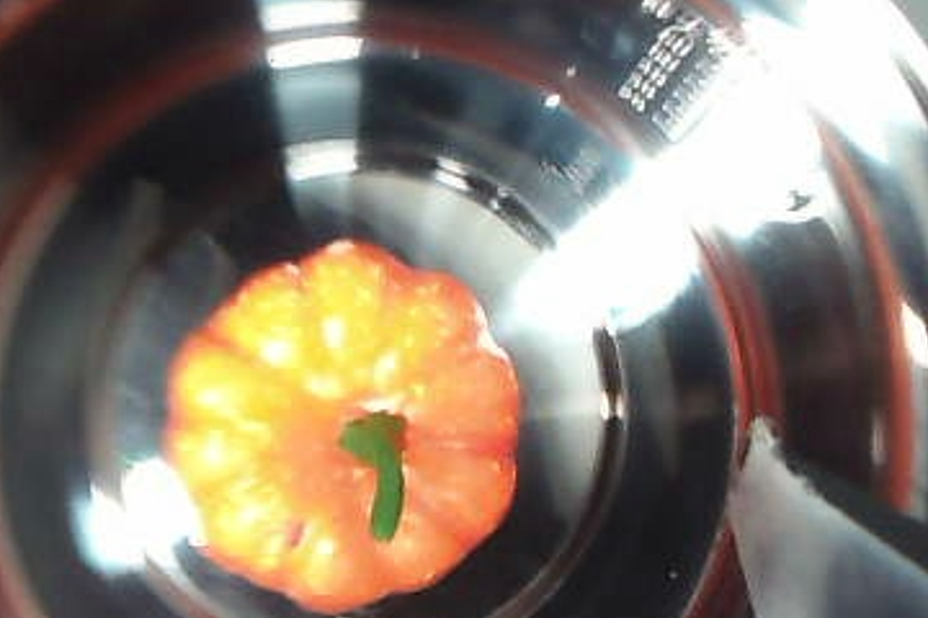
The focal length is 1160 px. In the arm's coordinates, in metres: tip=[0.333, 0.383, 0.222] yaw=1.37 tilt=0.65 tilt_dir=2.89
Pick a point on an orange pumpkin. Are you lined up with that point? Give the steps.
Orange pumpkin: at (344, 397)
Going straight down, the gripper lands at: (309, 506)
Error right in the image ≈ 0.007 m
Error up in the image ≈ 0.021 m
Image right, in the arm's axes = (cos(yaw), sin(yaw)) = (cos(1.37), sin(1.37)) = (0.199, 0.980)
Image up, in the arm's axes = (-sin(yaw), cos(yaw)) = (-0.980, 0.199)
Move = error right * image right + error up * image up = 0.007 * (0.199, 0.980) + 0.021 * (-0.980, 0.199) = (-0.019, 0.011) m
New position = tip + move = (0.333, 0.383) + (-0.019, 0.011) = (0.314, 0.394) m
Length of the move = sqrt((-0.019)^2 + 0.011^2) = 0.022 m
Lined up (within 0.02 m)? 0.022 >= 0.02, so no
